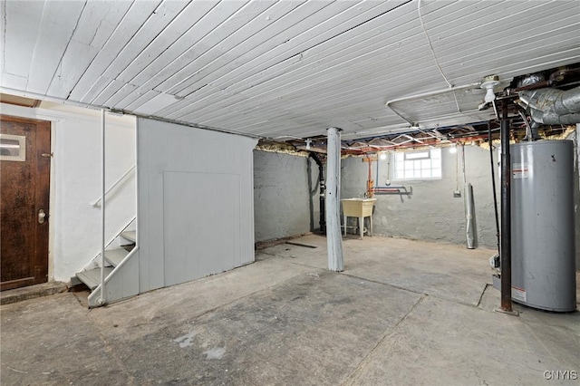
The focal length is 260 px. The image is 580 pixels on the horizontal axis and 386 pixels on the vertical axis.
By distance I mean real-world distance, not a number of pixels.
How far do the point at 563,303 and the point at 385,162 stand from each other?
4562 mm

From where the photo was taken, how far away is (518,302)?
269 centimetres

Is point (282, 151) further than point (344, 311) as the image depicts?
Yes

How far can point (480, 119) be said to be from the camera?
12.0 feet

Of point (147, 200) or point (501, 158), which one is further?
point (147, 200)

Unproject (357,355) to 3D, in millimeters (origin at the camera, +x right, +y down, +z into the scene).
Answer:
(498, 1200, 1929)

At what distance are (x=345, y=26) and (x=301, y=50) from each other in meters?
0.37

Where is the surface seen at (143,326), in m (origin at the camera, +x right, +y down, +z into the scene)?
(-1.34, 1.22, 2.39)

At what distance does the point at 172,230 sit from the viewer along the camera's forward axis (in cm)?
348

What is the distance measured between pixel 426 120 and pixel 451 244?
3348 mm

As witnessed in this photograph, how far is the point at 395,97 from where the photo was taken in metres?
2.78

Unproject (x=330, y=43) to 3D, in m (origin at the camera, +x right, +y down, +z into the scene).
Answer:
(0.27, -1.00, 1.76)

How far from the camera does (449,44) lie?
5.79ft

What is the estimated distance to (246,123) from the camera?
12.3ft

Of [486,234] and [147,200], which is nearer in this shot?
[147,200]

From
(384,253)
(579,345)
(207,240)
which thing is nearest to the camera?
(579,345)

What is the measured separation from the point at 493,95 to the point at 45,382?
407 cm

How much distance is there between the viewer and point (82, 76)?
86.4 inches

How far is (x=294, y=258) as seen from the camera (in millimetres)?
4758

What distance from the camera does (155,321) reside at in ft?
8.16

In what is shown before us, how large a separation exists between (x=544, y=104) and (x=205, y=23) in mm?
2734

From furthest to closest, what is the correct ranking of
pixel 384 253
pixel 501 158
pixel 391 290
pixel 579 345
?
pixel 384 253
pixel 391 290
pixel 501 158
pixel 579 345

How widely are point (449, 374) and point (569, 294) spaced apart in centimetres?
183
